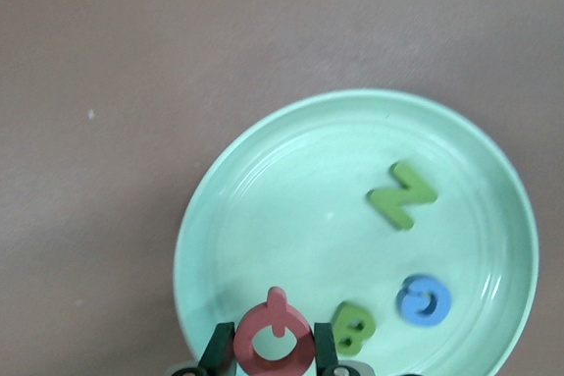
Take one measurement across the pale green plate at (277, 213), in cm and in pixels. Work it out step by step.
Physical size ≈ 19.1 cm
Opposite edges: (187, 206), (537, 265)
Apparent size = √((537 - 187)² + (265 - 206)²) = 355 px
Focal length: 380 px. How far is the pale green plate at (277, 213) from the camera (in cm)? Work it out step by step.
Distance from the camera = focal length · physical size / apparent size = 380 · 19.1 / 355 = 20.4 cm
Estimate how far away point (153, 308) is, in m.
0.228
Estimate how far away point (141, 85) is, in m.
0.208
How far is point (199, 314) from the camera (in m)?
0.206
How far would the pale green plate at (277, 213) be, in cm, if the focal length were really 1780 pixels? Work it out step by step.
Distance from the camera = focal length · physical size / apparent size = 1780 · 19.1 / 355 = 95.8 cm
